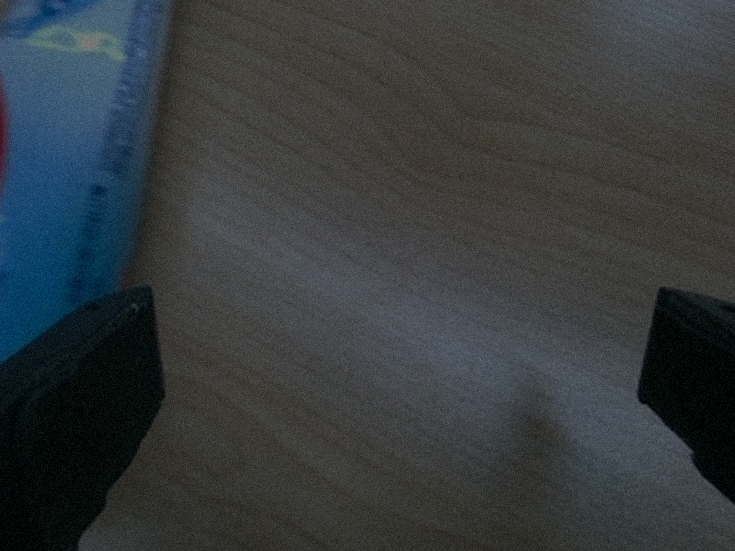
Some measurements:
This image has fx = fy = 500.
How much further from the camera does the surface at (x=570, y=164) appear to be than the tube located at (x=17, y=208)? About 4.1 centimeters
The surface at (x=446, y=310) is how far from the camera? About 13.4 centimeters
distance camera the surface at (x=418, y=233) About 14.2 centimeters
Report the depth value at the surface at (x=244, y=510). About 11.7 centimeters
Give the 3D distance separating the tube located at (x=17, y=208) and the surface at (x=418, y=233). About 9.9 centimeters
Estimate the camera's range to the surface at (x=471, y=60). About 16.5 centimeters
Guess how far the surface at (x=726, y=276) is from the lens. About 13.7 centimeters
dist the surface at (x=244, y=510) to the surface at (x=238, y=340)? About 4.1 centimeters
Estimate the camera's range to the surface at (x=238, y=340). About 13.1 centimeters
